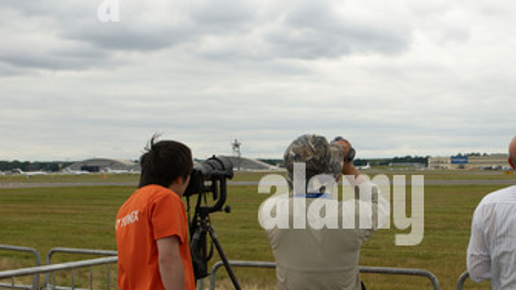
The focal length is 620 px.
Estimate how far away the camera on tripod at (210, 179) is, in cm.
393.0
